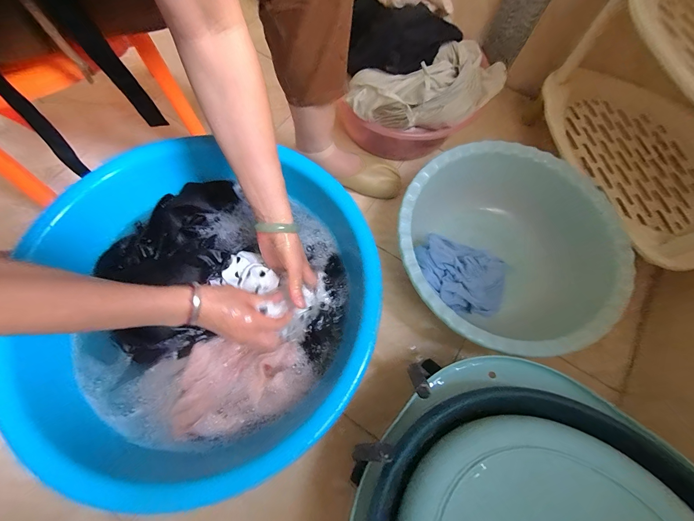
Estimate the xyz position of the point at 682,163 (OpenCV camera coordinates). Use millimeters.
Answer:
(682, -198, 594)

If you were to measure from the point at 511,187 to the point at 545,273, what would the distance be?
0.585 feet

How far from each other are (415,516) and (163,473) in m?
0.31

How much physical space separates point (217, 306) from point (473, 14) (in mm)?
820

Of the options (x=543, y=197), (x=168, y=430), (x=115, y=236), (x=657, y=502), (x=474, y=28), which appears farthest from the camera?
(x=474, y=28)

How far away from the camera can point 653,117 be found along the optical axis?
627mm

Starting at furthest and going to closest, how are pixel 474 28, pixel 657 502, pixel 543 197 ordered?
1. pixel 474 28
2. pixel 543 197
3. pixel 657 502

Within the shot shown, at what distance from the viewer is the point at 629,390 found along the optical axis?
510 millimetres

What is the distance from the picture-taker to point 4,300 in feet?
0.80

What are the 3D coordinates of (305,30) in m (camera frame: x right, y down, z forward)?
(-0.049, -0.270, 0.342)

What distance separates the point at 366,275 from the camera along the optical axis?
40.9 cm

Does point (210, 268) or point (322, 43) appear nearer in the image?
point (322, 43)

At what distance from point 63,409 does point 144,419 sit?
0.295ft

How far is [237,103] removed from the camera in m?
0.32

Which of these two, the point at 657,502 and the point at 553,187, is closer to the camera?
the point at 657,502

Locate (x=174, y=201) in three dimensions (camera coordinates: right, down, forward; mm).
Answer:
(-295, -101, 501)

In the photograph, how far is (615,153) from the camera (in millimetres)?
604

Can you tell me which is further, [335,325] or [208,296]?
[335,325]

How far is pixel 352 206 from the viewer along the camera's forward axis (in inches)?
17.31

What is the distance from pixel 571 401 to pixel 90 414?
59.6cm

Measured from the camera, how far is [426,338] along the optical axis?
1.769 feet

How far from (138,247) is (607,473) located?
66.7 cm

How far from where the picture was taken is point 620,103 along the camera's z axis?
667 mm
